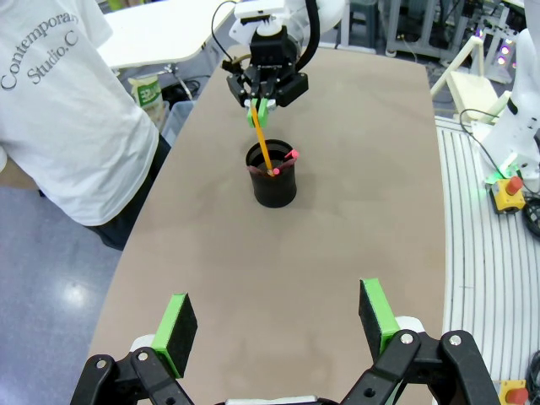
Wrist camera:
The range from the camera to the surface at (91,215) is 70.6 cm.
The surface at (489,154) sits 70.9 cm from the camera.
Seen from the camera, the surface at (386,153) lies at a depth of 61.4 cm.
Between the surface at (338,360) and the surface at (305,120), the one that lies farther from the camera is the surface at (305,120).
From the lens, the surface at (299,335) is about 45.8 cm away.
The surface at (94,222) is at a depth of 72.7 cm.
